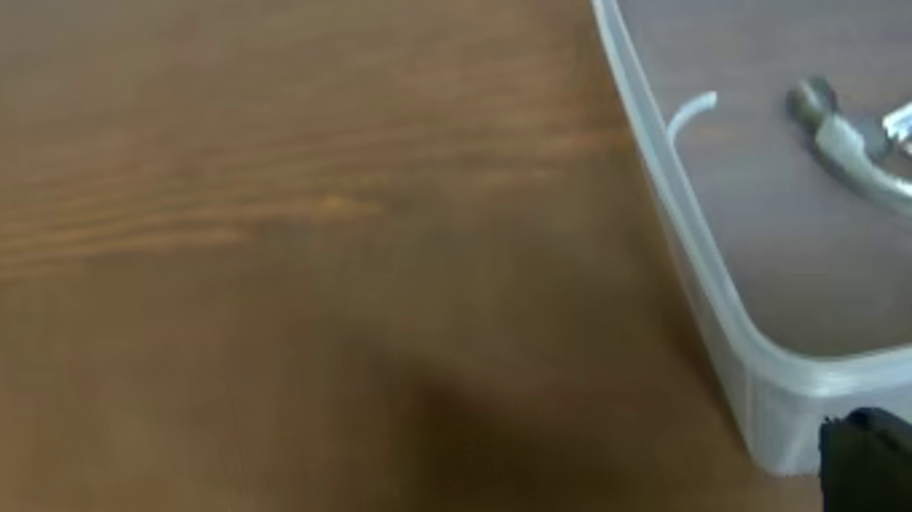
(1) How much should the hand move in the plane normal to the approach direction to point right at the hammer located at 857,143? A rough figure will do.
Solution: right: 16 centimetres / down: 6 centimetres
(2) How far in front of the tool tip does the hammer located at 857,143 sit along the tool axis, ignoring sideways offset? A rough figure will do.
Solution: around 21 centimetres
